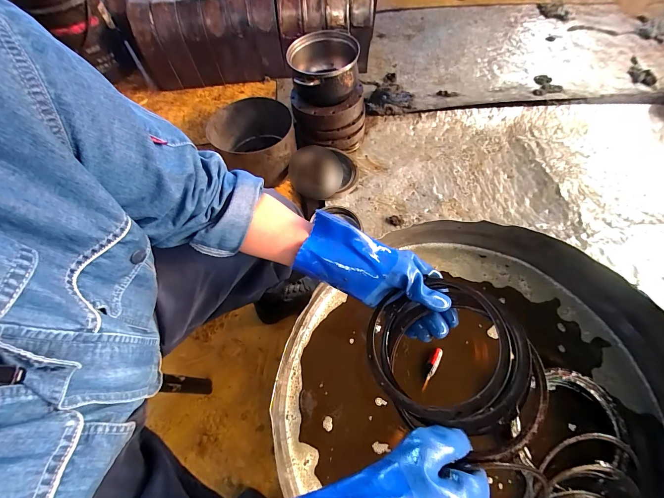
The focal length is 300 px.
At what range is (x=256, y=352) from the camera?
770mm

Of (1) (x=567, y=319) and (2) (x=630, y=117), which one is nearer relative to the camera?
(1) (x=567, y=319)

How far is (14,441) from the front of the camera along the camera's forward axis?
0.18 m

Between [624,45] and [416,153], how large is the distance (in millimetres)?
1421

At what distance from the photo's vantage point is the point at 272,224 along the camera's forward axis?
372mm

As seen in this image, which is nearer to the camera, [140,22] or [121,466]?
[121,466]

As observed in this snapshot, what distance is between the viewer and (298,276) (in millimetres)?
693

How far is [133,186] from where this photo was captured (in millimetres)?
267

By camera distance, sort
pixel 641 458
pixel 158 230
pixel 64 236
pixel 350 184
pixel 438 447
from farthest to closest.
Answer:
1. pixel 350 184
2. pixel 641 458
3. pixel 158 230
4. pixel 438 447
5. pixel 64 236

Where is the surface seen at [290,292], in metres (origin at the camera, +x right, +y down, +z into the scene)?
(-0.103, 0.109, 0.740)

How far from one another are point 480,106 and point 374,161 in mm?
482

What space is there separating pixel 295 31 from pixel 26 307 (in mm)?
1329

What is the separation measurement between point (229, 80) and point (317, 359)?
1241 millimetres

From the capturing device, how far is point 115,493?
33.1 centimetres

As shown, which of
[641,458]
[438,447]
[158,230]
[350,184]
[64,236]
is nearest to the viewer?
[64,236]

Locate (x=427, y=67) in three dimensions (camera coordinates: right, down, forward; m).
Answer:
(0.429, -0.815, 1.337)

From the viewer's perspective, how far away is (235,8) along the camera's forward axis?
116.9 centimetres

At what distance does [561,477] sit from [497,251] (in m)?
0.34

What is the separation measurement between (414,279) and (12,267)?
1.121 feet

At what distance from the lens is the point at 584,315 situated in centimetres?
51.4

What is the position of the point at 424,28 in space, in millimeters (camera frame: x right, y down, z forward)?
(454, -1082, 1463)

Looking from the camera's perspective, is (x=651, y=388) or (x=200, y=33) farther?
(x=200, y=33)

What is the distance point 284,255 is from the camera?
0.38 m
